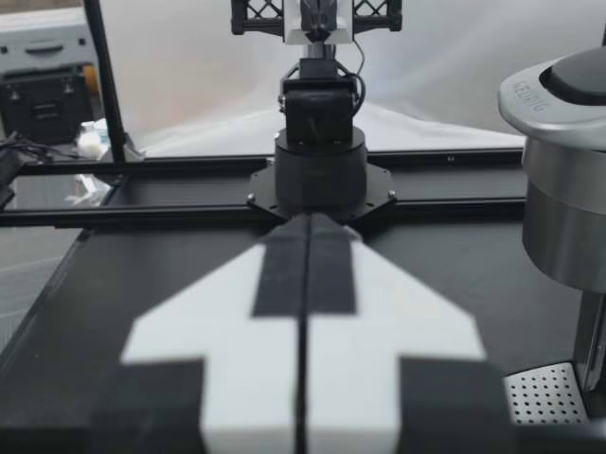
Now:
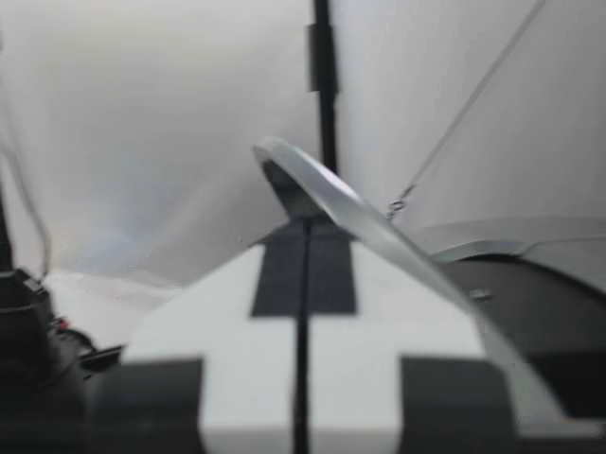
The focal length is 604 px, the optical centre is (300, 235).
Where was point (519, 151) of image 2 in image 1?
out of view
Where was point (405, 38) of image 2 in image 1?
out of view
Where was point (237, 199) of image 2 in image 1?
[513, 45]
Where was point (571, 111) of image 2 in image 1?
out of view
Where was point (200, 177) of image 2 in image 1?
[483, 19]
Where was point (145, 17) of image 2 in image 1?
out of view
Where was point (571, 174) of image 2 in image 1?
out of view
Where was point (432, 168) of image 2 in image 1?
out of view
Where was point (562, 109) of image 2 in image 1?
out of view
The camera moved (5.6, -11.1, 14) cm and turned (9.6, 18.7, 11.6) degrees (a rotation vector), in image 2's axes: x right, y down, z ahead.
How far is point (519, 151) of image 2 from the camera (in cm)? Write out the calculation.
Same point in image 1: out of view, so can't triangulate
Depth ≈ 54.6 cm
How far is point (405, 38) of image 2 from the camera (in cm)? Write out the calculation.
Same point in image 1: out of view, so can't triangulate
Depth ≈ 64.6 cm
